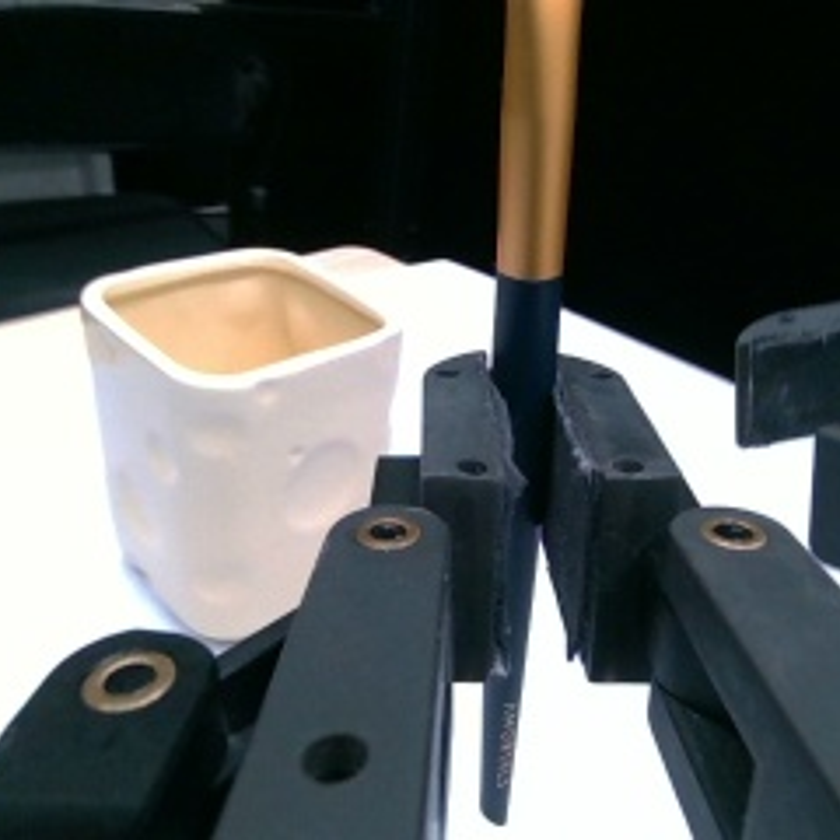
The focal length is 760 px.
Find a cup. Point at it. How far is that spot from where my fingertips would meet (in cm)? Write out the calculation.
Where the fingertips would meet: at (536, 433), depth ≈ 11.2 cm
Cup: at (239, 425), depth ≈ 21.0 cm
Forward = object depth - fingertip depth = 21.0 - 11.2 = 9.8 cm
Right of the fingertips ≈ -7.3 cm
Down from the fingertips ≈ -0.1 cm
Total distance = √(forward² + right² + down²) = √(9.8² + (-7.3)² + (-0.1)²) = 12.2 cm
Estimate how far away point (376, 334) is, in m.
0.24
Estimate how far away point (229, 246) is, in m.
1.15
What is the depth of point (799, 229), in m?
1.02
